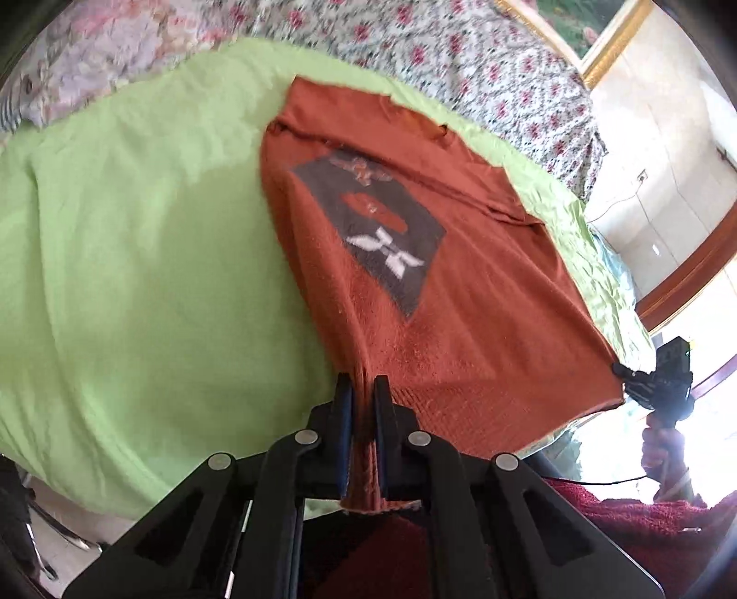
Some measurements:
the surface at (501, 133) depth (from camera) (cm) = 66
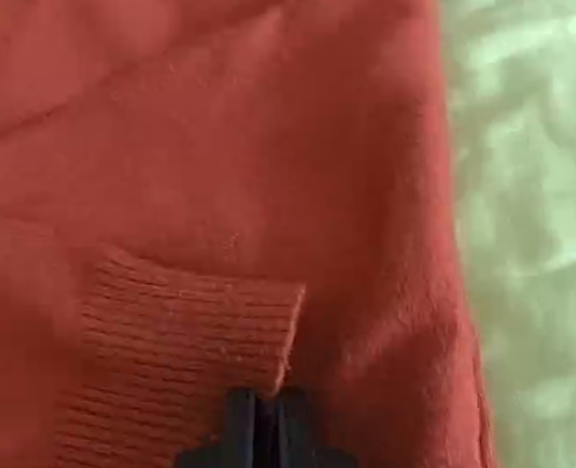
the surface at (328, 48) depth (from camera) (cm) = 15
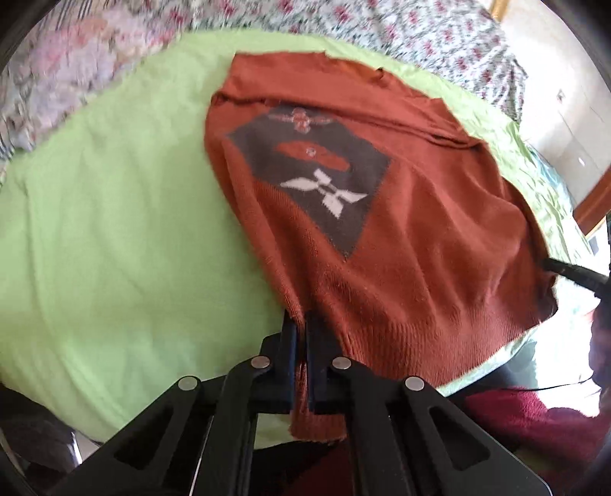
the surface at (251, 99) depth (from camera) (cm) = 25
